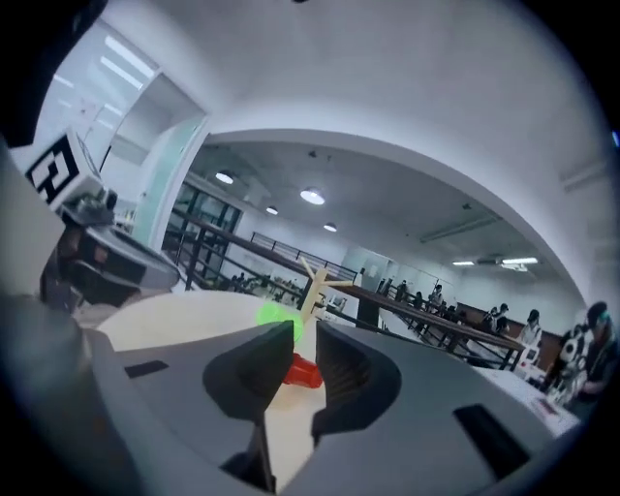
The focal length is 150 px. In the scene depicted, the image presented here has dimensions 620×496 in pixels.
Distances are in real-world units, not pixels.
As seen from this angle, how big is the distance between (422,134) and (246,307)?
1830 millimetres

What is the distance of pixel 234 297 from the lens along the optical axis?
68.9 cm

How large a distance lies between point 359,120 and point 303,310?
1540mm

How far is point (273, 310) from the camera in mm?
245

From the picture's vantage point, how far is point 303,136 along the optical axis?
1210mm

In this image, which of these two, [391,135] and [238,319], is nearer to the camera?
[238,319]

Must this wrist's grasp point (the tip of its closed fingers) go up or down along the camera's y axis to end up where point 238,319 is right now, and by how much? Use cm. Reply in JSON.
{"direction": "down", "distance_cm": 23.0}

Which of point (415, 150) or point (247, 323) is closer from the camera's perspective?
point (247, 323)

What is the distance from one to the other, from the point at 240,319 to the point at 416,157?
160.7cm

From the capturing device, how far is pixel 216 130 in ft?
4.850

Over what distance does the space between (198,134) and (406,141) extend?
2.340 m

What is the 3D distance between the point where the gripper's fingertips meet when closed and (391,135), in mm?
1482

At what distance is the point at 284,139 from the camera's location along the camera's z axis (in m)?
1.340

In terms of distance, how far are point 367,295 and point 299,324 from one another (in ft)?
2.671

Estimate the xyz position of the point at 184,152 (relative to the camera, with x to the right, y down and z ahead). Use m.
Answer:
(-1.513, -1.216, 1.296)

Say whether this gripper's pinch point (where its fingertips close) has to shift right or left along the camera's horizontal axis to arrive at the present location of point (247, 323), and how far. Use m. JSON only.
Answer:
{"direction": "left", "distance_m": 0.235}

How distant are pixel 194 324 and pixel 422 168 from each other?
1.773 metres

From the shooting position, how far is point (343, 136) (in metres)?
1.051

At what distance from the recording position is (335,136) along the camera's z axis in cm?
108.0

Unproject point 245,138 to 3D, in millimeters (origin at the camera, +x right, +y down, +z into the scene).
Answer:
(-751, -1387, 1469)

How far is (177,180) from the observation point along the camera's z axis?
1382 mm

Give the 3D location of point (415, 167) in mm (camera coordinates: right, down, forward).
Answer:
(946, -728, 1004)

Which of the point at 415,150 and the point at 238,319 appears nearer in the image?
the point at 238,319

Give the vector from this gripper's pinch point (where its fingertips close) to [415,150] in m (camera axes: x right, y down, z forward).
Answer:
(0.863, -0.842, 0.760)

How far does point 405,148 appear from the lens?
89.1 cm
